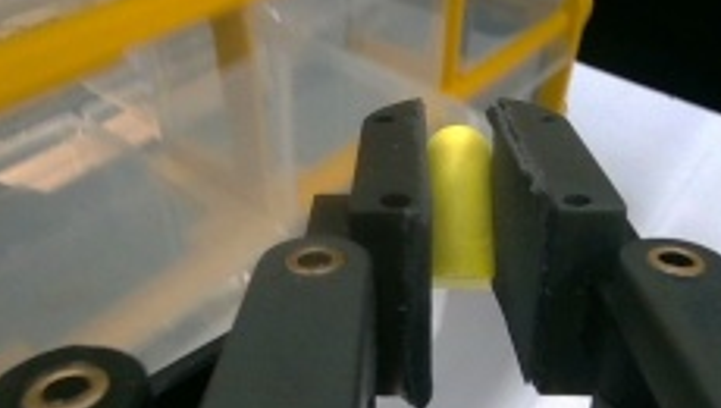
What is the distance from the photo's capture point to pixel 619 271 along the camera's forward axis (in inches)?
3.04

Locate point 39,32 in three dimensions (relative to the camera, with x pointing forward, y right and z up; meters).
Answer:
(0.163, -0.074, 0.040)

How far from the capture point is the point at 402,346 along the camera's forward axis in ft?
0.292

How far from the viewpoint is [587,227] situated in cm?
8.3

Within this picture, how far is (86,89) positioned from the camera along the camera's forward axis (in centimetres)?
18.6

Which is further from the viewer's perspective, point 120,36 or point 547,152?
point 120,36

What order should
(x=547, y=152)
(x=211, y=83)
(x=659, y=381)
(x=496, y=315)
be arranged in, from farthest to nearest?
(x=496, y=315), (x=211, y=83), (x=547, y=152), (x=659, y=381)

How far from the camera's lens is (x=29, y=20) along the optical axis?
0.164 meters

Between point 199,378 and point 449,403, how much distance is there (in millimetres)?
272

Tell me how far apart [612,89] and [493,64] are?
26.2 centimetres

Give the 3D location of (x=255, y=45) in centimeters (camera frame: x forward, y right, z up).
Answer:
(21.5, -3.2, 4.9)

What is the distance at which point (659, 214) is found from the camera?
1.466 ft

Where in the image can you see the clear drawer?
(123, 221)

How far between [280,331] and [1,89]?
0.122 metres

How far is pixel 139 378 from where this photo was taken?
0.066 m

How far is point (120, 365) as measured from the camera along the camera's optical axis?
6.7 centimetres

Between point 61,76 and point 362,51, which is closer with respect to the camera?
point 61,76

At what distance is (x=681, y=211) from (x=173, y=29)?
0.379 metres
